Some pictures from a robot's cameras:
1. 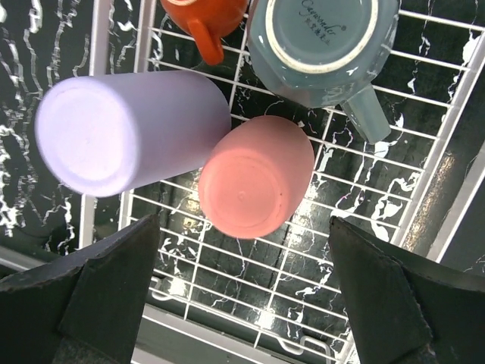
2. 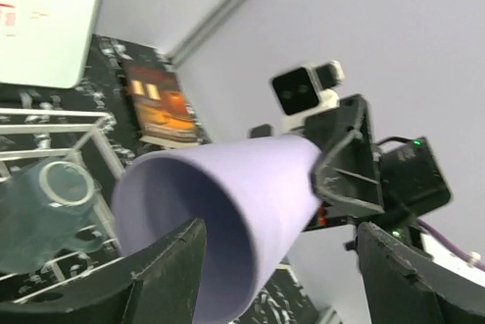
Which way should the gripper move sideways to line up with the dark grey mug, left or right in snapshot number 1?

right

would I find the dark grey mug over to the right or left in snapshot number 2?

left

